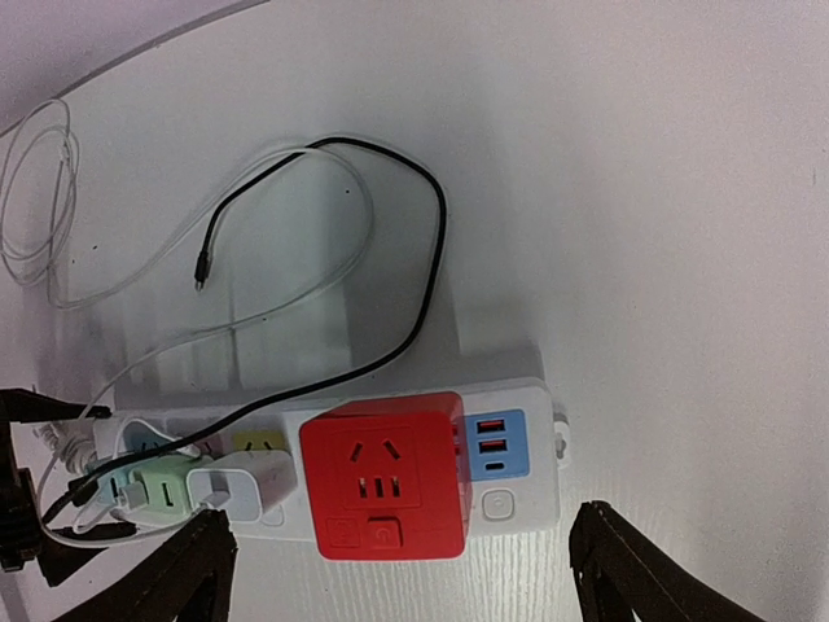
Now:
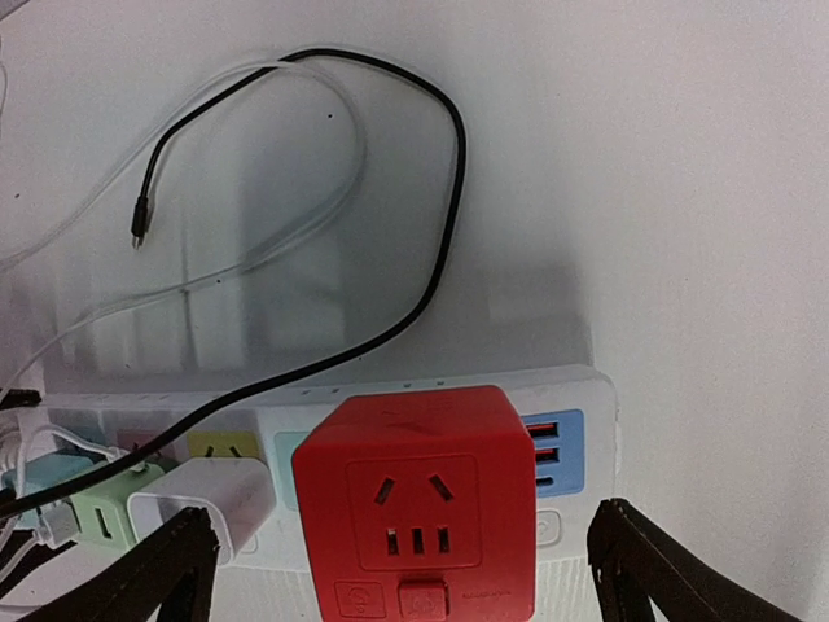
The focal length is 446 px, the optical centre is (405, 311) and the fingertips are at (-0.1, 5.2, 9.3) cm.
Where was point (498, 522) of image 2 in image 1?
[436, 473]
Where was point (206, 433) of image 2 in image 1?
[246, 432]
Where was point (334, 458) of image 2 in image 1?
[324, 430]
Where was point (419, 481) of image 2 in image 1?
[377, 445]
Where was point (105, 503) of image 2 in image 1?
[170, 478]
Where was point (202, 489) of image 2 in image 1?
[241, 465]
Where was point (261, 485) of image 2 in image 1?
[285, 467]
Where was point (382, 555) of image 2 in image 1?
[356, 498]
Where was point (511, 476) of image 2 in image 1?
[437, 441]
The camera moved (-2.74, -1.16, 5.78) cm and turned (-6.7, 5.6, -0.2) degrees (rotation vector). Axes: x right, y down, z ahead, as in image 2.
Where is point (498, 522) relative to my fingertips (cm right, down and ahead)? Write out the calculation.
Match in image 1: (436, 473)
Lens distortion: large, but it mostly cancels out here
Corrected for the turn = (436, 473) rotated by (6.7, -5.6, 0.2) degrees = (392, 416)
Parallax in x = 392 − 498 = -106 px
Pixels from centre = 392 − 405 = -13 px
Depth = (focal length × move right − pixels from centre × move ahead) / parallax = (446 × (-2.74) − (-13) × 5.78) / (-106) = (-1222.04 − (-75.14)) / (-106) = -1146.9 / (-106) = 10.8 cm
Right of the camera ≈ 2.5 cm
Down from the camera ≈ 5.6 cm
Offset = (right, down, depth) − fingertips = (2.5, 5.6, 10.8) − (-0.1, 5.2, 9.3) = (2.6, 0.4, 1.5) cm
Would the fingertips close on that exact spot? maybe
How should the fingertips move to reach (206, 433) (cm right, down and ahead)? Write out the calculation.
Match in image 1: (246, 432)
Lens distortion: large, but it mostly cancels out here
Corrected for the turn = (246, 432) rotated by (6.7, -5.6, 0.2) degrees = (199, 381)
Parallax in y = 381 − 433 = -52 px
Pixels from centre = 381 − 311 = 70 px
Depth = (focal length × move down − pixels from centre × move ahead) / parallax = (446 × (-1.16) − 70 × 5.78) / (-52) = (-517.36 − 404.6) / (-52) = -921.96 / (-52) = 17.7 cm
Right of the camera ≈ -8.7 cm
Down from the camera ≈ 5.3 cm
Offset = (right, down, depth) − fingertips = (-8.7, 5.3, 17.7) − (-0.1, 5.2, 9.3) = (-8.6, 0.1, 8.4) cm
Would the fingertips close on that exact spot? no
